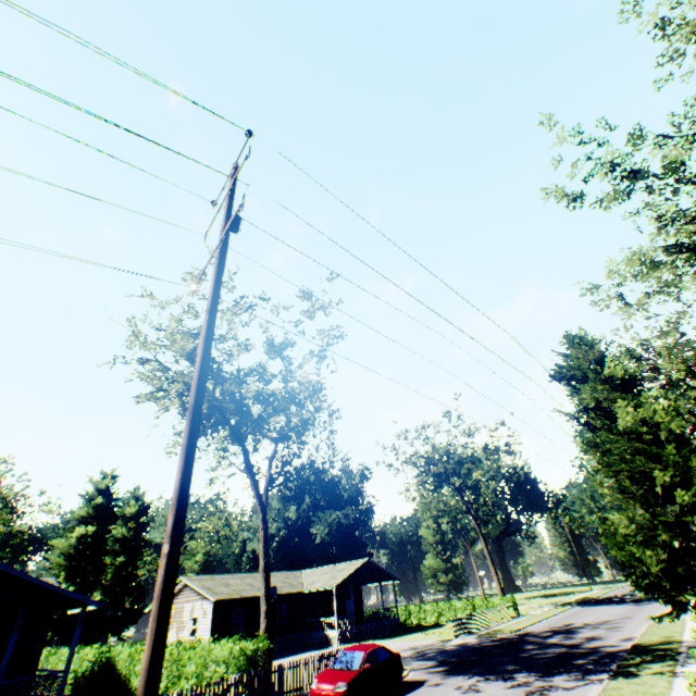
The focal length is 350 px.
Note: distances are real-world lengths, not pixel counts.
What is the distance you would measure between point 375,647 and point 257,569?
46915mm

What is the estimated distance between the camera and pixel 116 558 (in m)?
58.4

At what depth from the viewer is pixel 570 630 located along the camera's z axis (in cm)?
2448

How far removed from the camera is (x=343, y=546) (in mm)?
53625

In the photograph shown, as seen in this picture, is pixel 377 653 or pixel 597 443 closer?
pixel 377 653

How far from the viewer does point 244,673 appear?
15.2 m

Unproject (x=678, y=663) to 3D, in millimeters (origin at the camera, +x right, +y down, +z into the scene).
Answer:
(12826, 12277, 13523)

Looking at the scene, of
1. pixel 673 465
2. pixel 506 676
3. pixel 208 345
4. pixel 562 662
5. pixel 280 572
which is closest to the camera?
pixel 208 345

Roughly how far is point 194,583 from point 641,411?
3744 centimetres

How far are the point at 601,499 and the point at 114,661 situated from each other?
88.9 metres

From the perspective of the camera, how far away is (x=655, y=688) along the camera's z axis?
441 inches

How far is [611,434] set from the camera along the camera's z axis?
19.1 m

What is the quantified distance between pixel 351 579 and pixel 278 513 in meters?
21.8

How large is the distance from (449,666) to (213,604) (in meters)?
21.3

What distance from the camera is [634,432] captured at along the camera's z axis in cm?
1819

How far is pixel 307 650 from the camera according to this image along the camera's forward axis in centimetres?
3059

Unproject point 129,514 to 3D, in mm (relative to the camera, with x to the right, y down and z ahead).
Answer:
(-38494, 29471, 61438)

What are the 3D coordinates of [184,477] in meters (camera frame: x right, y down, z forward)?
(-1.88, 1.49, 3.99)

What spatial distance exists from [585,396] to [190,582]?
3610 cm

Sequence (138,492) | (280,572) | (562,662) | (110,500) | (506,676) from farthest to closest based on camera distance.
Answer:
(138,492) > (110,500) > (280,572) > (562,662) > (506,676)

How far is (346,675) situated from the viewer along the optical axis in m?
13.8

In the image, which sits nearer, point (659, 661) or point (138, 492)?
point (659, 661)

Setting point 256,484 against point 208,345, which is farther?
point 256,484
